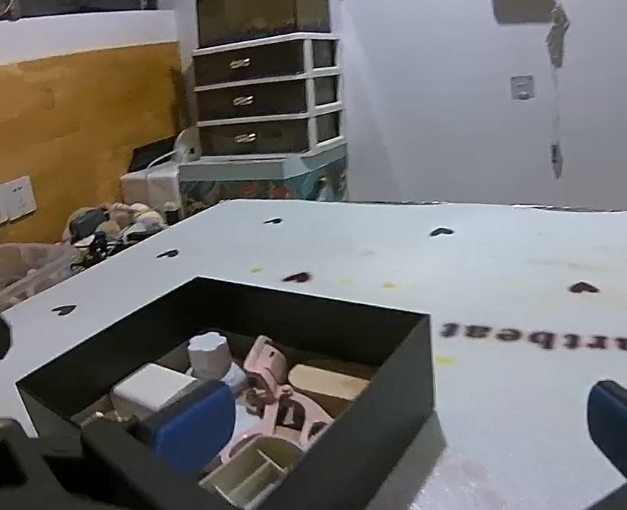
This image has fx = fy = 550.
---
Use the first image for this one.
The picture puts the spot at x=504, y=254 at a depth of 22.7 inches.
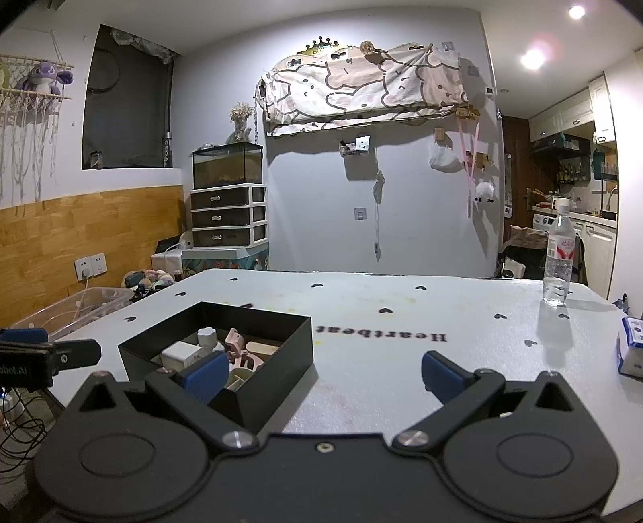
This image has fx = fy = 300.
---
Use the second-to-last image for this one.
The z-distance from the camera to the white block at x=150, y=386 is 14.2 inches.
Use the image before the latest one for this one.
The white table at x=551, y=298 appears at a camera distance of 18.3 inches.
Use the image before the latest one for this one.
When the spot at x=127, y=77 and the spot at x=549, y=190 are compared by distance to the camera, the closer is the spot at x=549, y=190.
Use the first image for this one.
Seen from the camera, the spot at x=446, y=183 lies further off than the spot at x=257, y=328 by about 37.9 inches.
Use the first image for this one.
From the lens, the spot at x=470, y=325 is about 17.4 inches away.
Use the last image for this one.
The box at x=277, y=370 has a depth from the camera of 12.3 inches.
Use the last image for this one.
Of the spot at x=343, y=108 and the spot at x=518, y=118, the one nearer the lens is the spot at x=343, y=108.
